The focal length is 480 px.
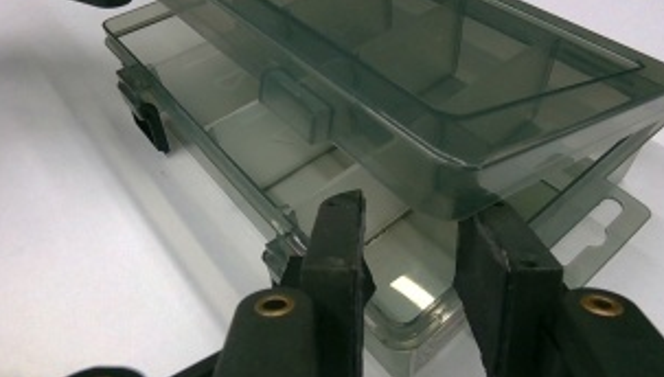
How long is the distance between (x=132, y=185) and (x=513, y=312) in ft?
0.584

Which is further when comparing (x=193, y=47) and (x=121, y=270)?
(x=193, y=47)

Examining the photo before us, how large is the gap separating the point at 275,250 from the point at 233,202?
0.252 feet

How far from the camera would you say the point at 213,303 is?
0.548ft

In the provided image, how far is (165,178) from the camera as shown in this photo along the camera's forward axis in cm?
21.0

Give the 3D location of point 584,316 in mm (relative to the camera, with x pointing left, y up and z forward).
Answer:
(-37, -19, 66)

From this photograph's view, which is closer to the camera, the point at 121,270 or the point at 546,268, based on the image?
the point at 546,268

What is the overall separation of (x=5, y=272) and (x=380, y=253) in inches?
5.47

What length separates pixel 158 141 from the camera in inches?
8.32

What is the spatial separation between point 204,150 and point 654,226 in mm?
167

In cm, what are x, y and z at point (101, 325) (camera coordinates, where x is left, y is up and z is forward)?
(7.7, -4.7, 16.6)

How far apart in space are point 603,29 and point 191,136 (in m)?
0.229

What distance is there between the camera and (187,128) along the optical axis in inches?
7.06

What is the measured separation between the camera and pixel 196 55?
20.6 cm

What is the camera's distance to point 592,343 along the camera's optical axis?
0.060 metres

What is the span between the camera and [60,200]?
0.208 meters

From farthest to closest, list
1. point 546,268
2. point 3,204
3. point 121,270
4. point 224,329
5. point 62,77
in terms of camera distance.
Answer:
1. point 62,77
2. point 3,204
3. point 121,270
4. point 224,329
5. point 546,268

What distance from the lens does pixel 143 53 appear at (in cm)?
21.8

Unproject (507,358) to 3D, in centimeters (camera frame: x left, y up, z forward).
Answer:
(-2.9, -2.8, 7.5)

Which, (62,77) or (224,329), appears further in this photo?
(62,77)

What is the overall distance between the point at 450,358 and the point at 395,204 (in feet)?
0.187

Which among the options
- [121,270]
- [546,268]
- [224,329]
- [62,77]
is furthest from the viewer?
[62,77]

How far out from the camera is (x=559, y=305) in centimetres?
7.0
